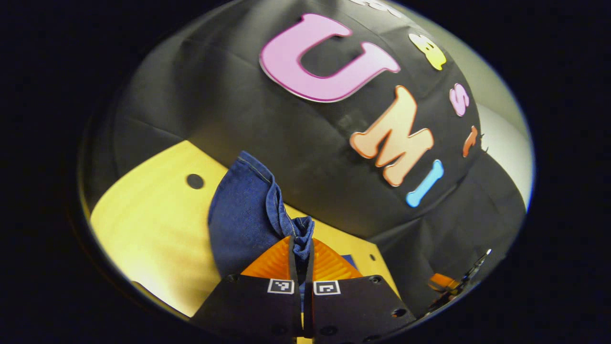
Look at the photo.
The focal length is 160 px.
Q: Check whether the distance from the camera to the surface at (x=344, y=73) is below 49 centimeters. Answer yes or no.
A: Yes
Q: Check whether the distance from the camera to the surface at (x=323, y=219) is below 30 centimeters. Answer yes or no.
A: No
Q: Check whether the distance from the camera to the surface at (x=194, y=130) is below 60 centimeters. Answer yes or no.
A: Yes
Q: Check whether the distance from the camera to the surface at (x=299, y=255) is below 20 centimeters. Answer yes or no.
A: Yes
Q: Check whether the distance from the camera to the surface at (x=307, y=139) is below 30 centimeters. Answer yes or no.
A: No
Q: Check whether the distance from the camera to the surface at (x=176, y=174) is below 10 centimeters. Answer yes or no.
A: No
